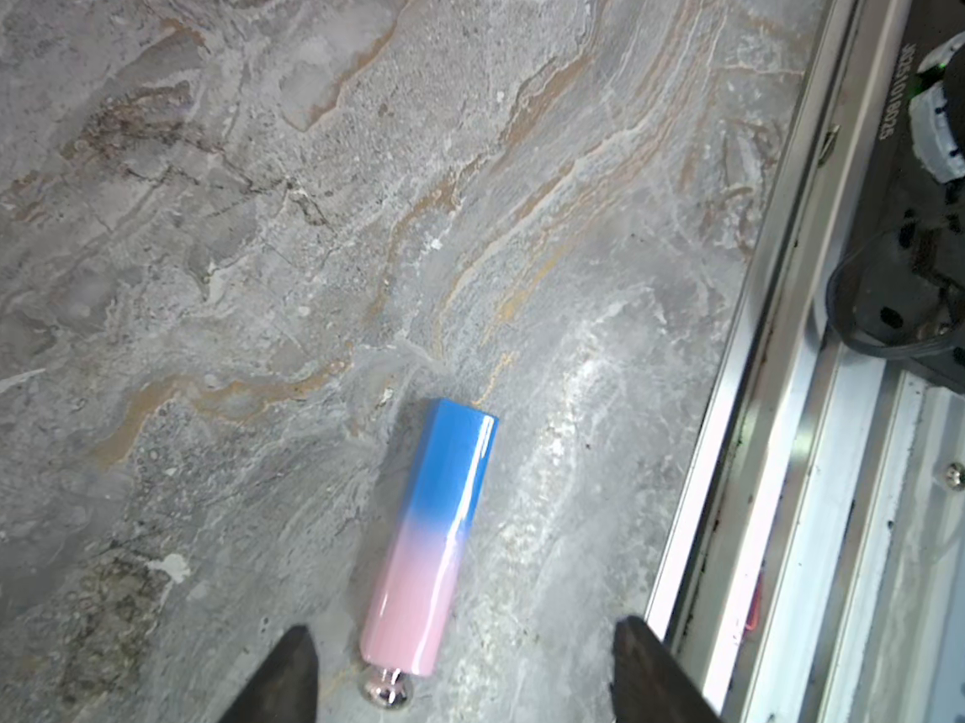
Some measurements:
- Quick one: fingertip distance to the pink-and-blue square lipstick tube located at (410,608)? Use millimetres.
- 61 mm
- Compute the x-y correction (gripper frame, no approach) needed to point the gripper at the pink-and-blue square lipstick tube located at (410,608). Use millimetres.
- left by 15 mm; down by 44 mm
